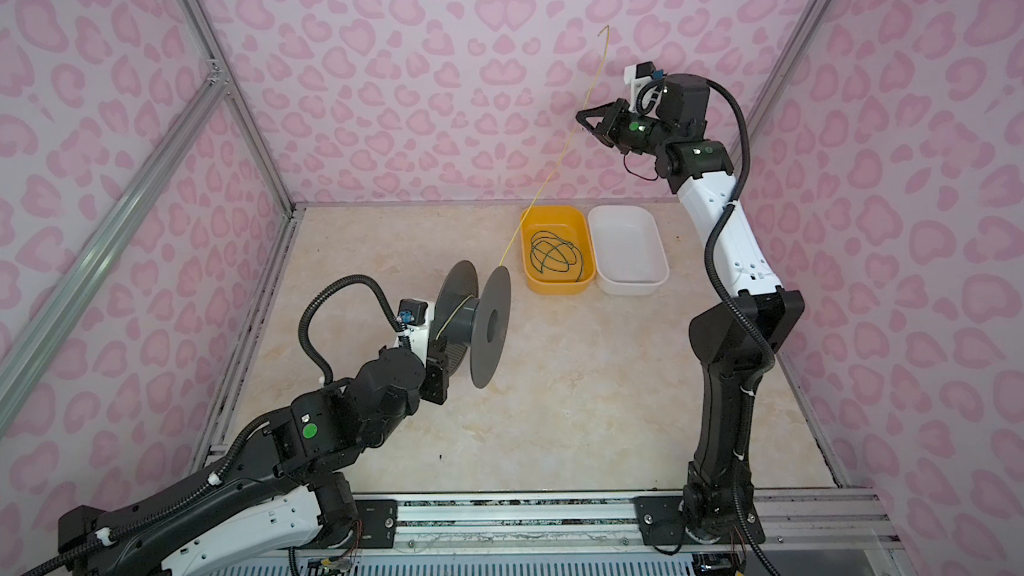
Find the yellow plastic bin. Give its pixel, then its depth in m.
(558, 255), 1.118 m
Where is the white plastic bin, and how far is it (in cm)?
(624, 237), 118.6 cm
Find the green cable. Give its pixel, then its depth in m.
(551, 251), 1.108 m
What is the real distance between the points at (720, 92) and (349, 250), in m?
0.88
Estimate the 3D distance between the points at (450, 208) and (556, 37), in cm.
51.0
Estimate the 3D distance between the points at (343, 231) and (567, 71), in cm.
69.1
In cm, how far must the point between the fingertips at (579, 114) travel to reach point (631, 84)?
10.6
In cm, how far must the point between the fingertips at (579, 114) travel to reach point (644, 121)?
13.7
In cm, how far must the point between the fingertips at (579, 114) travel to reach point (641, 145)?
15.0
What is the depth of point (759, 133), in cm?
106.0
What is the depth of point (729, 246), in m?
0.57
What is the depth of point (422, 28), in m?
0.91
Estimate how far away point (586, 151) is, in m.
1.15
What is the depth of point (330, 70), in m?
0.97
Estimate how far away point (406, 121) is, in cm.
107.1
